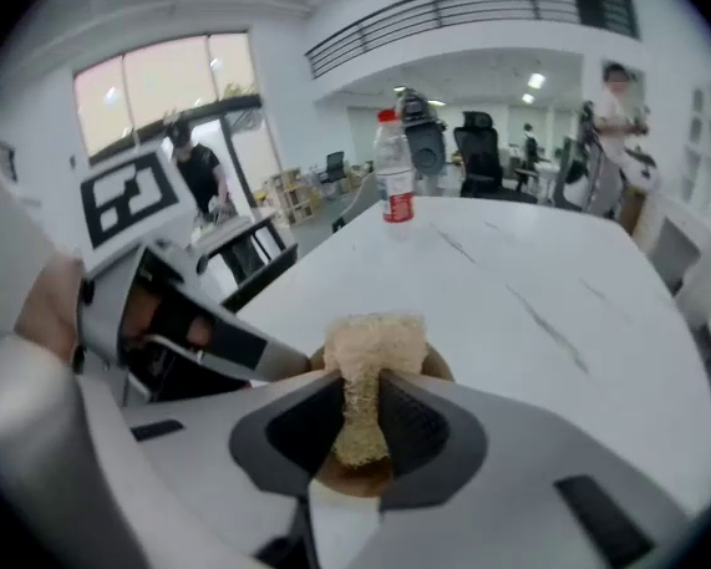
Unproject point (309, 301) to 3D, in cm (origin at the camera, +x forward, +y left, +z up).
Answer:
(28.0, 6.9, -2.7)

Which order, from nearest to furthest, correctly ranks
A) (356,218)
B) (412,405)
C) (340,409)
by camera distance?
1. (412,405)
2. (340,409)
3. (356,218)

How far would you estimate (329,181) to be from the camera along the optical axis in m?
3.70

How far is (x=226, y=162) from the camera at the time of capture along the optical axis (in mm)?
2923

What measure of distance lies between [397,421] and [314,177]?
4.32 meters

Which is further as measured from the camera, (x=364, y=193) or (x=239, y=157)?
(x=239, y=157)

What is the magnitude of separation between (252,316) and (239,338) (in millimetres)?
235

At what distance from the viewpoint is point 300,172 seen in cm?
287.1

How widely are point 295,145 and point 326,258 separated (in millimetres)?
4516

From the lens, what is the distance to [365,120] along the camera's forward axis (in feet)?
13.62

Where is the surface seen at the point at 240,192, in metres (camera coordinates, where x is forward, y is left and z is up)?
(3.326, 2.379, 1.872)

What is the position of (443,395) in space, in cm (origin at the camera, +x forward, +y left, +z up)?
(6.7, -3.6, -4.6)

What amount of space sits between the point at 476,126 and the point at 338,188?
127.12 inches

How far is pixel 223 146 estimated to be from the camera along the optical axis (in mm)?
2763

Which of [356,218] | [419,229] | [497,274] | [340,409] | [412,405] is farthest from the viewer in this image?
[356,218]

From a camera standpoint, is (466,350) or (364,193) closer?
(466,350)

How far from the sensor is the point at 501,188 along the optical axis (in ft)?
4.21

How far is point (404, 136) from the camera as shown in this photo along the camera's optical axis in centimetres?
25.1

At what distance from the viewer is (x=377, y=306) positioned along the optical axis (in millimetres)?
238

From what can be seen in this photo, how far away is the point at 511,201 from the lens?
1.08 m

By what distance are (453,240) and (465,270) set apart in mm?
88

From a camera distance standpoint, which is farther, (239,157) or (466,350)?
(239,157)

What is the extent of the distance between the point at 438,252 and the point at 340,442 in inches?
11.36
